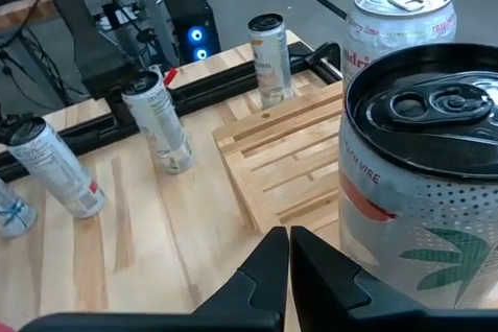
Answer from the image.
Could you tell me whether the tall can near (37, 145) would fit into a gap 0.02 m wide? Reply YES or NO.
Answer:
NO
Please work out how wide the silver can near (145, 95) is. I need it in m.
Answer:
Around 0.056 m, I'd say.
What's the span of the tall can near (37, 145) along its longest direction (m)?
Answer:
Around 0.159 m long.
